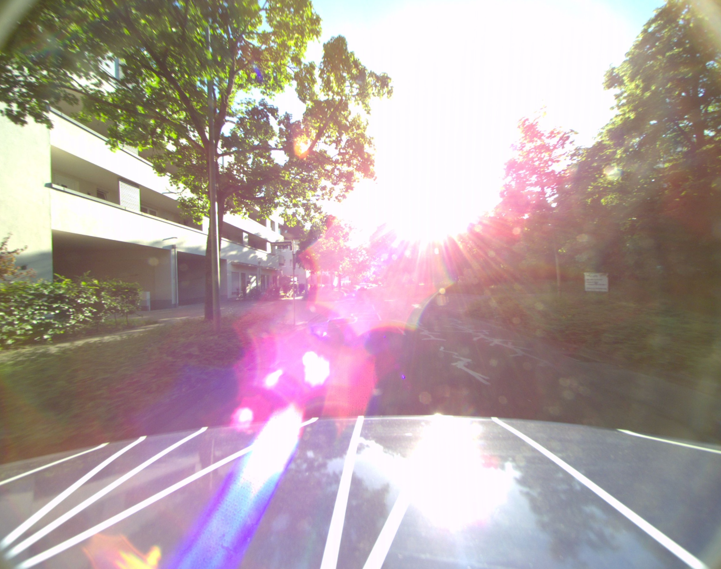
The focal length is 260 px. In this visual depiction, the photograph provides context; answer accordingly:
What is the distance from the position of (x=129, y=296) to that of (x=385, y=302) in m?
15.9

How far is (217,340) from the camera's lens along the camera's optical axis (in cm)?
555

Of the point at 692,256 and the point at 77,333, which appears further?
the point at 692,256

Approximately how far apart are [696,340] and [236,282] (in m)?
26.2

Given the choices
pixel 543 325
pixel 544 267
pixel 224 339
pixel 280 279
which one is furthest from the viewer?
pixel 280 279

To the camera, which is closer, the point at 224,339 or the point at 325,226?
the point at 224,339

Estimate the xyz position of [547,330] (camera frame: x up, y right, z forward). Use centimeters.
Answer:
(-127, 520, 722)

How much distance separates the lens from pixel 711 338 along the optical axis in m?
4.47

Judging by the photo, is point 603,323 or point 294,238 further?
point 294,238

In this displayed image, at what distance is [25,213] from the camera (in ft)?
30.2

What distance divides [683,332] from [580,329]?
5.29 feet

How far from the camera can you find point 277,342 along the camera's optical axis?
7215mm

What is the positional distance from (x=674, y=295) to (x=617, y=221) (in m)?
3.49

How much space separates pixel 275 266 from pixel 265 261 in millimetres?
3711

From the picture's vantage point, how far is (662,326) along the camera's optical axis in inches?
202

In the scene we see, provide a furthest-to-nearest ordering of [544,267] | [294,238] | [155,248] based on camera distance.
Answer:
[294,238]
[544,267]
[155,248]

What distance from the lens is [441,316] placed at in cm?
1258

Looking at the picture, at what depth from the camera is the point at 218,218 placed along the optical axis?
6.77 m

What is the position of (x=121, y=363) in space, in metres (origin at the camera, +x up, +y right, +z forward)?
(-1.20, -3.60, 3.93)

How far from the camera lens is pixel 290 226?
1182cm

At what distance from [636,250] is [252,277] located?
27848mm

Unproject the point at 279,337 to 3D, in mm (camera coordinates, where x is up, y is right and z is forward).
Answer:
(-1553, -2381, 7667)

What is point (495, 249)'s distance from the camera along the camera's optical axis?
27.2 metres
